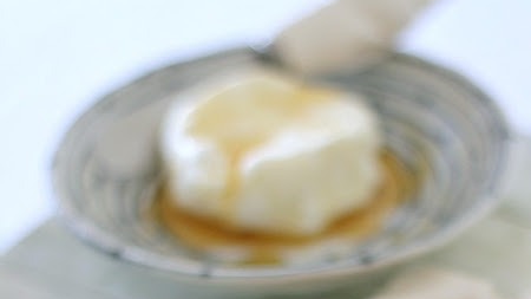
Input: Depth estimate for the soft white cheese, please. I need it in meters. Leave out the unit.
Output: 0.677
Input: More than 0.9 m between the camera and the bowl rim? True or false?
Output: false
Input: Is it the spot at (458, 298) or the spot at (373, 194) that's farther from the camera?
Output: spot at (373, 194)
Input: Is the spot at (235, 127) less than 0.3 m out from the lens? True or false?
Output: false
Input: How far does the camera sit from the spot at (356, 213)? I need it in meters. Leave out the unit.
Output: 0.701
